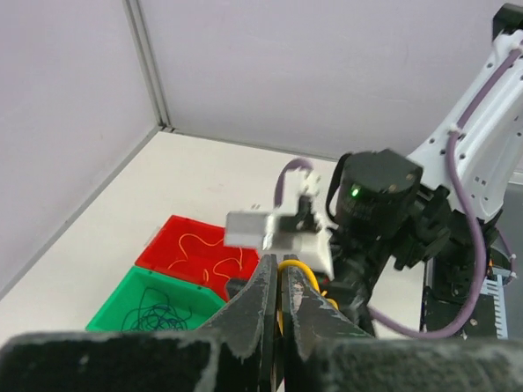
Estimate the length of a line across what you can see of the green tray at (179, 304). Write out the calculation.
Physical size: about 16.8 cm
Edges: (108, 299), (221, 299)
Size in the image = 221 - 108 = 113 px
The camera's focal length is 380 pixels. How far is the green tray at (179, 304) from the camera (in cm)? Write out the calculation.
Distance from the camera = focal length * physical size / size in the image = 380 * 16.8 / 113 = 56.5 cm
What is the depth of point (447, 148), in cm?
36.4
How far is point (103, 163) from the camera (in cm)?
88.2
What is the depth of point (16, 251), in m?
0.70
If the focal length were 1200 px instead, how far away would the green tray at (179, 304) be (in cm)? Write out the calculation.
Distance from the camera = focal length * physical size / size in the image = 1200 * 16.8 / 113 = 178.4 cm
